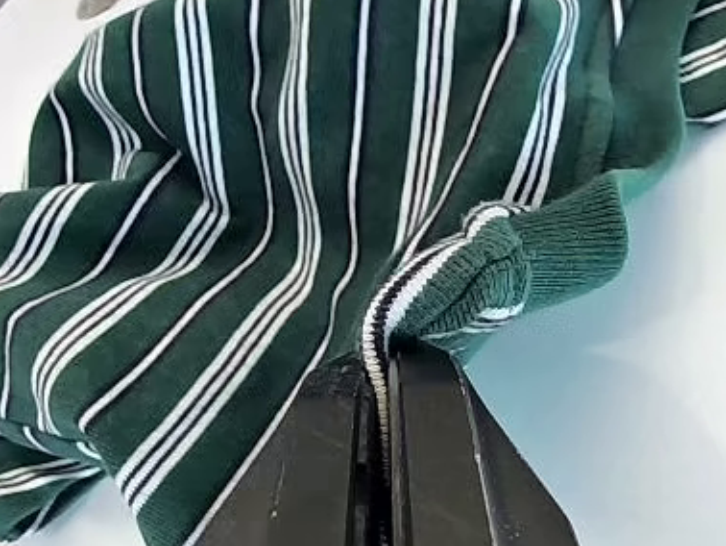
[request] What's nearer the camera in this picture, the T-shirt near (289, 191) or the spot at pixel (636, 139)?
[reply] The spot at pixel (636, 139)
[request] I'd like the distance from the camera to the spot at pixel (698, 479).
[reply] Around 13.7 centimeters
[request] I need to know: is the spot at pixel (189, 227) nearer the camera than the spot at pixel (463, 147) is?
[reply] No
